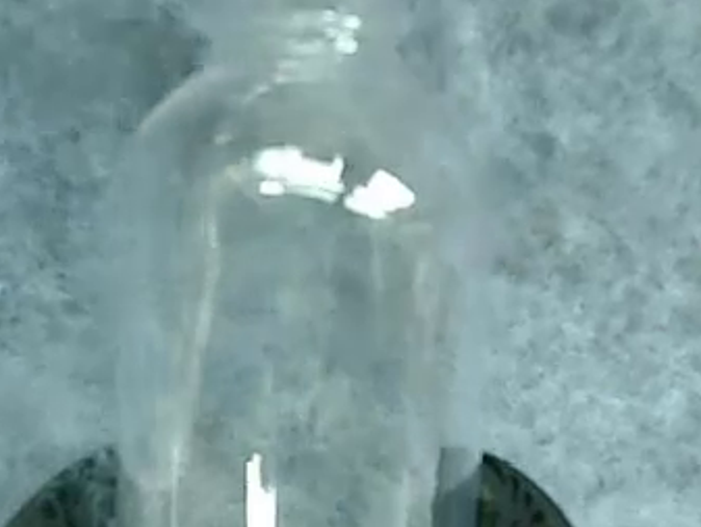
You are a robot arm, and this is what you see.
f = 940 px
Question: How far into the scene is the surface at [179, 450], counting from the camera, in meters? Tell me briefly.
Answer: Maybe 0.117 m.

Question: Give the depth of the surface at [606, 101] relative to the camera. (Unit: meters) Tell me briefly.
Answer: Around 0.120 m.

Question: What's the depth to the surface at [475, 157], in meters? Answer in a sentence.
Answer: It's about 0.121 m away.

